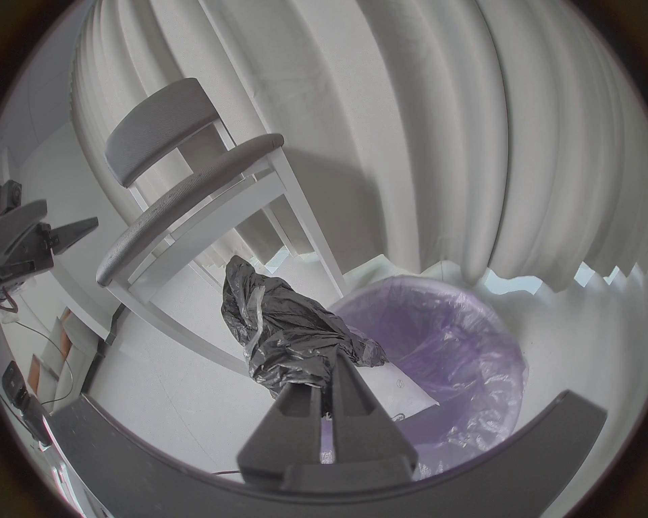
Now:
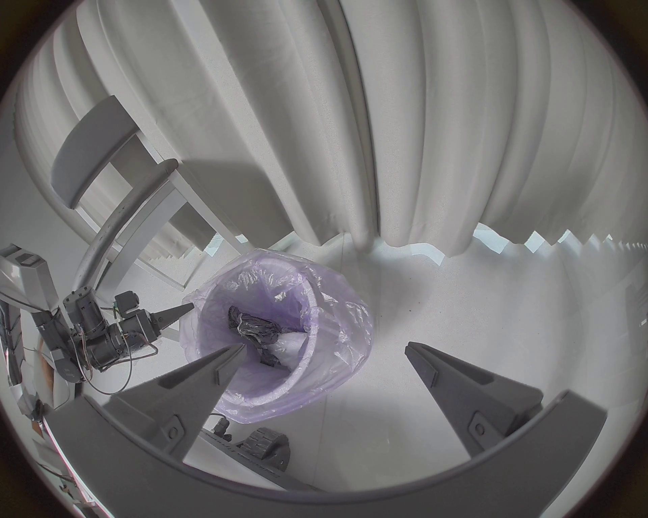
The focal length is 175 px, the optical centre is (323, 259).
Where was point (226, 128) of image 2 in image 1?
[335, 120]
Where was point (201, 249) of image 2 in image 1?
[263, 263]
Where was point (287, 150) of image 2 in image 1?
[419, 151]
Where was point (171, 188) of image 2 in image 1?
[269, 170]
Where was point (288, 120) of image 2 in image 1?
[423, 117]
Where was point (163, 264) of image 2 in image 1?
[215, 273]
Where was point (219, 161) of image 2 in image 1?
[321, 157]
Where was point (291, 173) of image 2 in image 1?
[418, 179]
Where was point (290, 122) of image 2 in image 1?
[426, 120]
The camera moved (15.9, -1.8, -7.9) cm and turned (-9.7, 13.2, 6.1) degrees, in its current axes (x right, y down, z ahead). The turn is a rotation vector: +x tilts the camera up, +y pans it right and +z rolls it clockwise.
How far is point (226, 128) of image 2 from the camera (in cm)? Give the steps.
Same point in image 1: (335, 120)
Lens distortion: too large to triangulate
Depth by eye ≈ 32.2 cm
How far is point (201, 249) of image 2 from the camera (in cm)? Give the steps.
Same point in image 1: (263, 263)
Lens distortion: too large to triangulate
Depth by eye ≈ 76.1 cm
